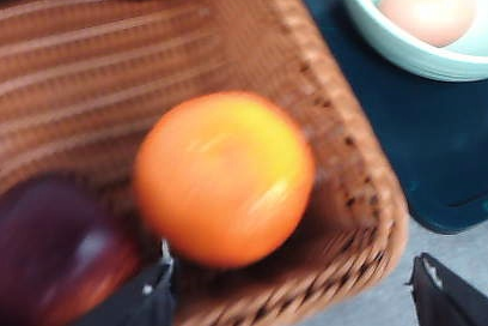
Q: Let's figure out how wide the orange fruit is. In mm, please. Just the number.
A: 74
